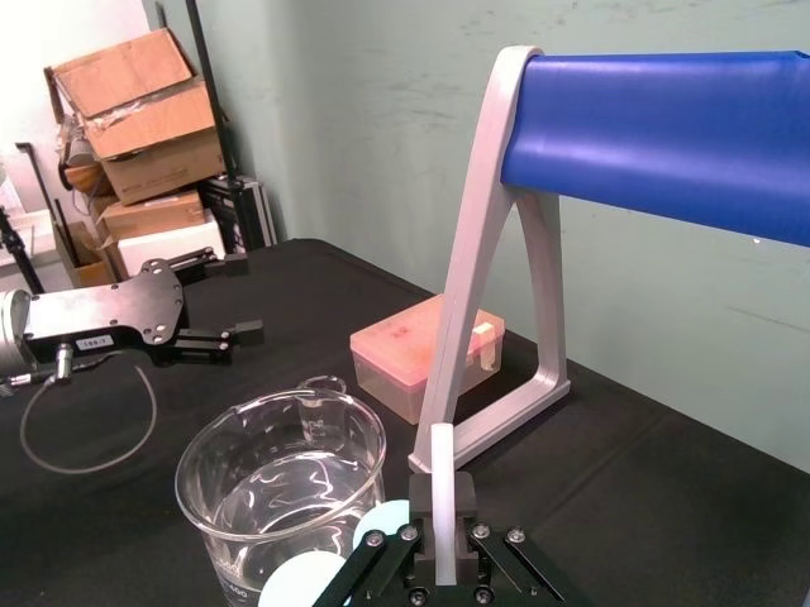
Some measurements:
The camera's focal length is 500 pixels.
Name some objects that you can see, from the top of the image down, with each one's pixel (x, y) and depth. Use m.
1. brown cardboard box: [118, 75], 1.466 m
2. brown cardboard box: [171, 143], 1.572 m
3. brown cardboard box: [120, 221], 1.532 m
4. brown cardboard box: [94, 269], 2.061 m
5. pink lidded plastic box: [392, 355], 0.408 m
6. small glass beaker: [322, 419], 0.270 m
7. small glass beaker: [262, 492], 0.260 m

